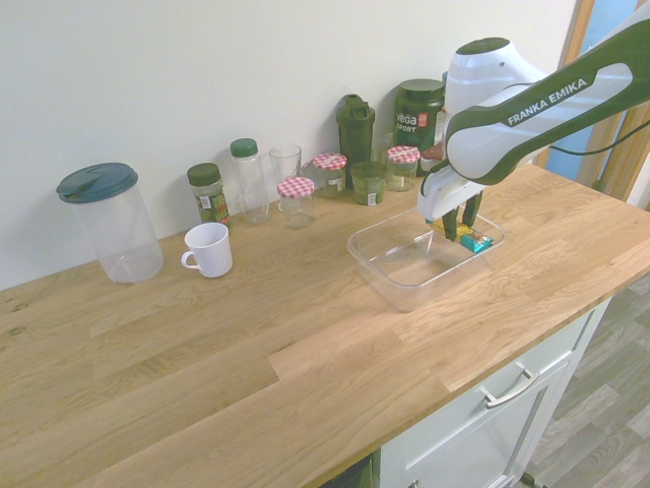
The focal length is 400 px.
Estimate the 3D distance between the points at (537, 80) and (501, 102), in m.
0.071
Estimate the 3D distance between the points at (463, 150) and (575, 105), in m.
0.127
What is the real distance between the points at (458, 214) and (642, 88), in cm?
38.2
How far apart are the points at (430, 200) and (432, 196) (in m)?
0.009
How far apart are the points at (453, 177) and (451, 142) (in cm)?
14.0
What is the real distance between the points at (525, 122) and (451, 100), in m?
0.174
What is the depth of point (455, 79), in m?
0.546
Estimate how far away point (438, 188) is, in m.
0.618
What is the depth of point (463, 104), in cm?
55.3
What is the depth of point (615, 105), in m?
0.351
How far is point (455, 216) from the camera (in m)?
0.704
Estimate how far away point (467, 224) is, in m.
0.762
